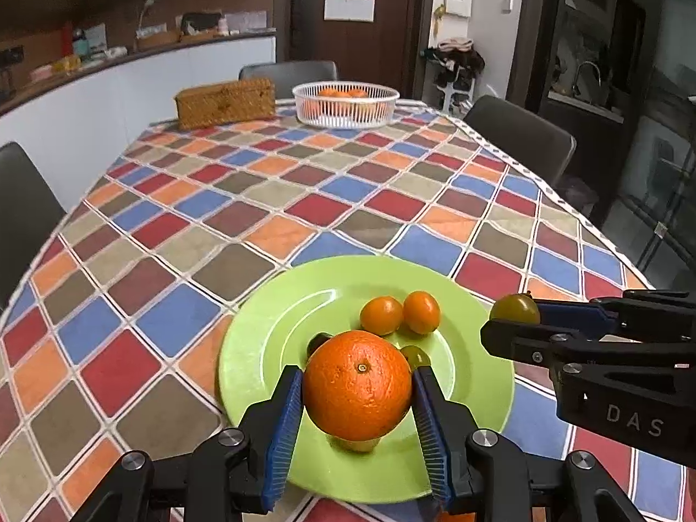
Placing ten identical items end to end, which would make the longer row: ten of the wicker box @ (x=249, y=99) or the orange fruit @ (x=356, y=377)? the wicker box
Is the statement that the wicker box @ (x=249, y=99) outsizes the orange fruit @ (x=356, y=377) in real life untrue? no
